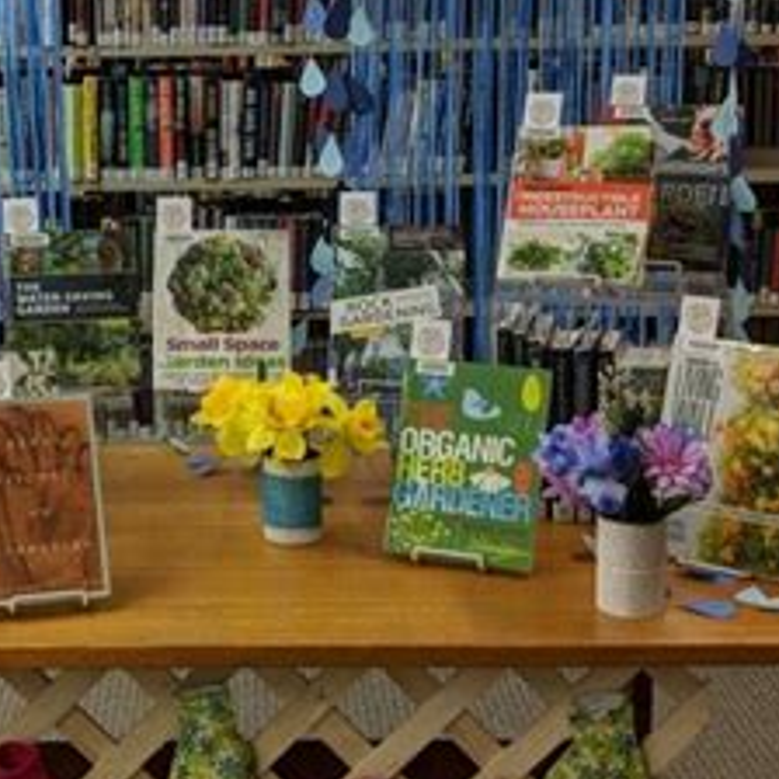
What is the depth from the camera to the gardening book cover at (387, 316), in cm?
238.3
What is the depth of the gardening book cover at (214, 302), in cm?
227.0
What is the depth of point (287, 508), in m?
2.053
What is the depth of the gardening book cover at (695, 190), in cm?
243.2
